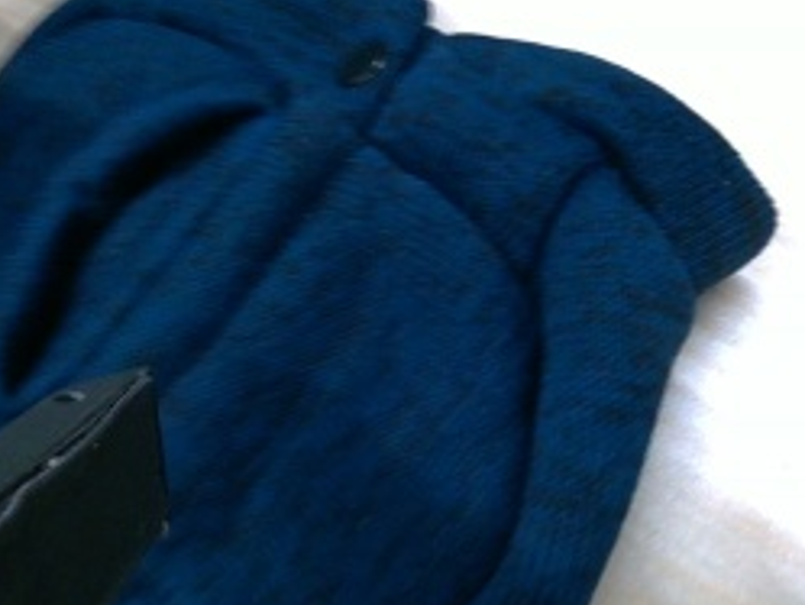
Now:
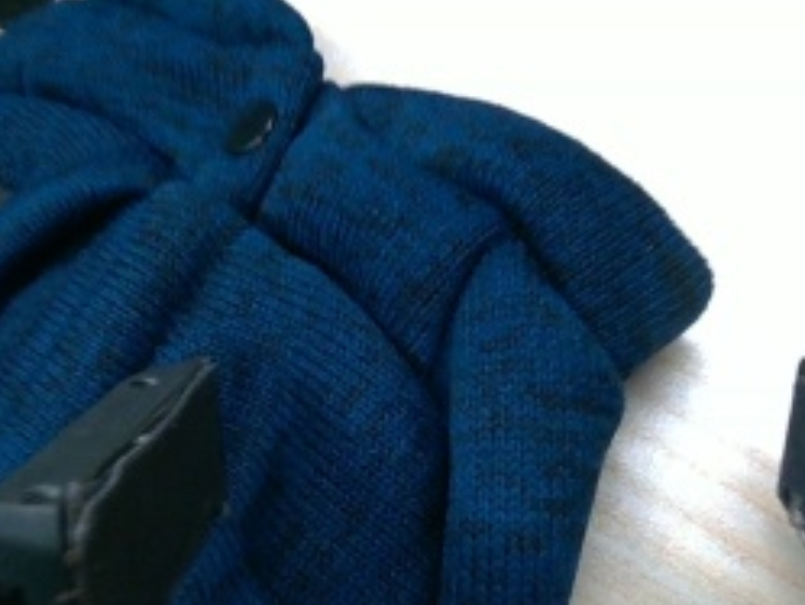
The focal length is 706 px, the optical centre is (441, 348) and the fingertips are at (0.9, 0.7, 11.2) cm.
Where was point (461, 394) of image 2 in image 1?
[559, 293]
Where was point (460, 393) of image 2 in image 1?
[559, 291]
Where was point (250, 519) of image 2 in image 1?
[361, 392]
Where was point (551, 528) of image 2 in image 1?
[634, 407]
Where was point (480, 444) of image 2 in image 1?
[574, 334]
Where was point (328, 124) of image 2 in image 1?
[438, 63]
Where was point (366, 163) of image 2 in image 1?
[478, 96]
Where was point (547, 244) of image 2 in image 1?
[641, 171]
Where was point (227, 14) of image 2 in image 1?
out of view
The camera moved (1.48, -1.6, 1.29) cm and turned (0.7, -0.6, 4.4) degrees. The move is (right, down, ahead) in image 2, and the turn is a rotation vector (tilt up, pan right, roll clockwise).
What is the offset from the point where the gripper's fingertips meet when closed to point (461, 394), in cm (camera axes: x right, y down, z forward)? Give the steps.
In image 1: (559, 293)
Lens distortion: small
With the camera's turn undone = (559, 293) rotated by (-0.7, 0.6, -4.4) degrees = (562, 292)
Disparity in y = 292 - 394 = -102 px
Pixels from centre = 292 - 348 = -56 px
Depth = (focal length * move down - pixels from centre * move ahead) / disparity = (706 * (-1.6) - (-56) * 1.29) / (-102) = (-1129.6 - (-72.24)) / (-102) = -1057.36 / (-102) = 10.4 cm
Right of the camera = (x - centre x) * depth / focal length = (461 - 441) * 10.4 / 706 = 0.3 cm
Down from the camera = (y - centre y) * depth / focal length = (394 - 348) * 10.4 / 706 = 0.7 cm
Offset = (right, down, depth) - fingertips = (0.3, 0.7, 10.4) - (0.9, 0.7, 11.2) = (-0.6, 0.0, -0.8) cm
Would the fingertips close on that exact spot? yes
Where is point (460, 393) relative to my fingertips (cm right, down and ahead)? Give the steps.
In image 1: (559, 291)
Lens distortion: small
With the camera's turn undone = (559, 291) rotated by (-0.7, 0.6, -4.4) degrees = (562, 290)
Disparity in y = 290 - 393 = -103 px
Pixels from centre = 290 - 348 = -58 px
Depth = (focal length * move down - pixels from centre * move ahead) / disparity = (706 * (-1.6) - (-58) * 1.29) / (-103) = (-1129.6 - (-74.82)) / (-103) = -1054.78 / (-103) = 10.2 cm
Right of the camera = (x - centre x) * depth / focal length = (460 - 441) * 10.2 / 706 = 0.3 cm
Down from the camera = (y - centre y) * depth / focal length = (393 - 348) * 10.2 / 706 = 0.7 cm
Offset = (right, down, depth) - fingertips = (0.3, 0.7, 10.2) - (0.9, 0.7, 11.2) = (-0.6, 0.0, -1.0) cm
Would the fingertips close on that exact spot? yes
